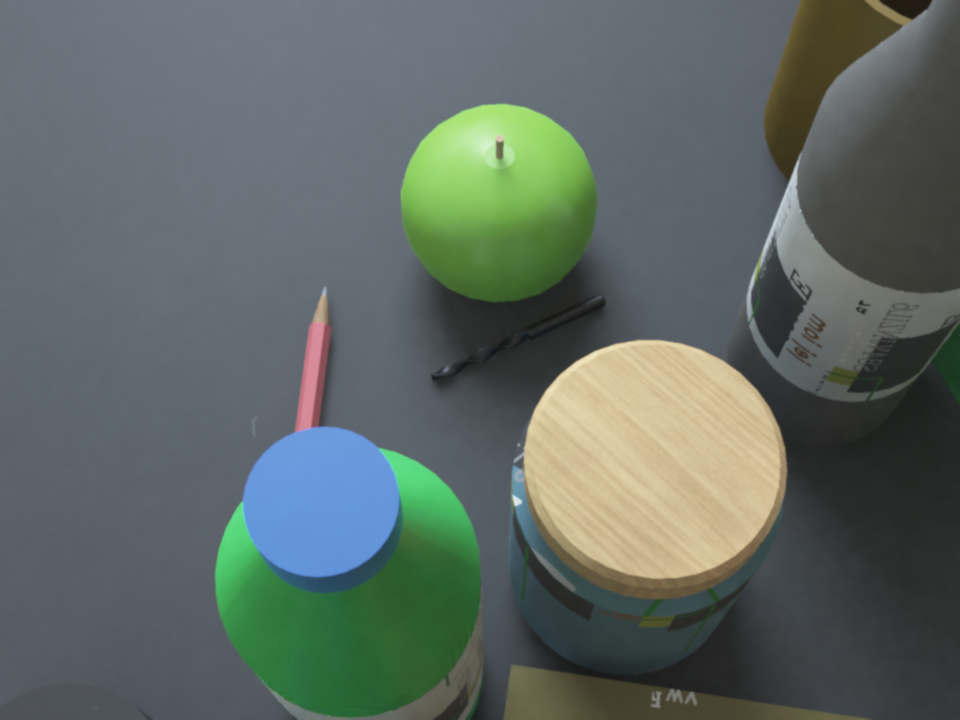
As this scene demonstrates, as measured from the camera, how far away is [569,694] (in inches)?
15.51

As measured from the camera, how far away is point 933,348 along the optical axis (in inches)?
15.42

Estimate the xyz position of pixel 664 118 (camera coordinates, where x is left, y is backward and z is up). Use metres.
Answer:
(-0.068, -0.504, 0.089)

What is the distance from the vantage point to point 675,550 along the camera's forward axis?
33.1 cm

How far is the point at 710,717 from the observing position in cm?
39.1

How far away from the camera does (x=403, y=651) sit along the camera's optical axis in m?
0.294

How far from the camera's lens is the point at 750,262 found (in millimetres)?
480

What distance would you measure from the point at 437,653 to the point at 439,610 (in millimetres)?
11

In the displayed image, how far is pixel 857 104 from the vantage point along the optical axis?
1.059 ft

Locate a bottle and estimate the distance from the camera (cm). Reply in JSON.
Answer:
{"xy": [353, 583], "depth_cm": 26.7}

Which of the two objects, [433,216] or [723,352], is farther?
[723,352]

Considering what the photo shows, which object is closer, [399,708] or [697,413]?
[399,708]

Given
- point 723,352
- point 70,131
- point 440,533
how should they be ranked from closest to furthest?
point 440,533
point 723,352
point 70,131

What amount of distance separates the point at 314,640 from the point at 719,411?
0.396ft

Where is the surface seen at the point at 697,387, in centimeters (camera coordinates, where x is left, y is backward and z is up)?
(-5.5, -34.8, -0.7)

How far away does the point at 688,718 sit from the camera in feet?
1.283

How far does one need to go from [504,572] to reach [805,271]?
14.0 centimetres

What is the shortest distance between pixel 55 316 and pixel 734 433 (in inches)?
9.87
